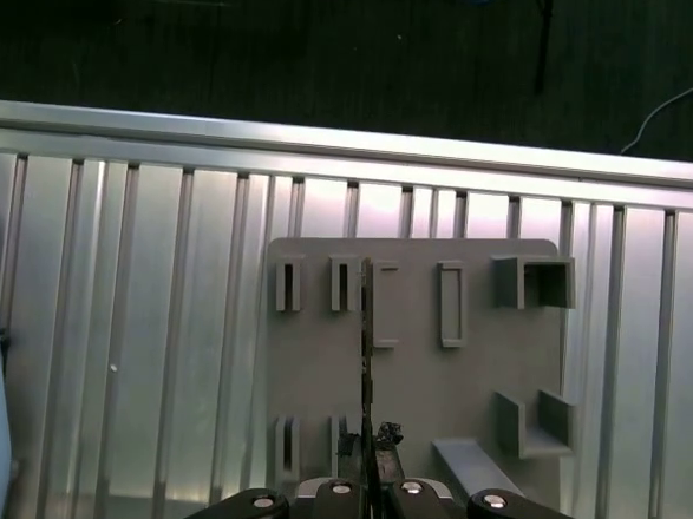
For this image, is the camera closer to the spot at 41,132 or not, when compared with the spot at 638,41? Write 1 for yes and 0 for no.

1

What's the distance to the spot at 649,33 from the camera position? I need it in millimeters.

around 1235mm

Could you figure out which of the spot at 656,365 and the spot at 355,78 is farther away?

the spot at 355,78

